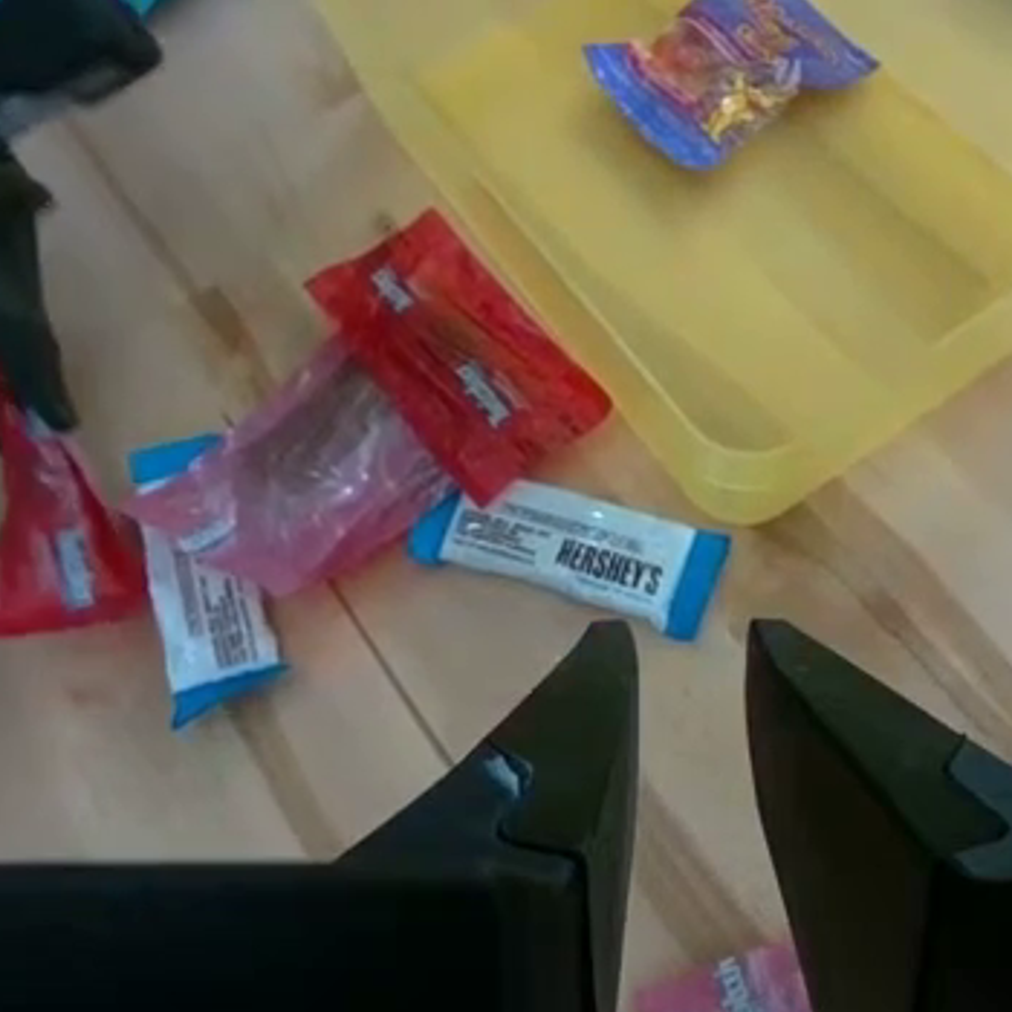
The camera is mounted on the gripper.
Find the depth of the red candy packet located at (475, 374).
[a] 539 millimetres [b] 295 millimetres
b
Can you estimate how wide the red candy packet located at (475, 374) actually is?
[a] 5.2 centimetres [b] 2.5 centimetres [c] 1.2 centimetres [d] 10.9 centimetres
a
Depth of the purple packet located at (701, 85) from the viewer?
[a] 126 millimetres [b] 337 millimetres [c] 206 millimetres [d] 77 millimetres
b
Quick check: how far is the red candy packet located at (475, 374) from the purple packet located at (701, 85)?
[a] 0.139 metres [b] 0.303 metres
a
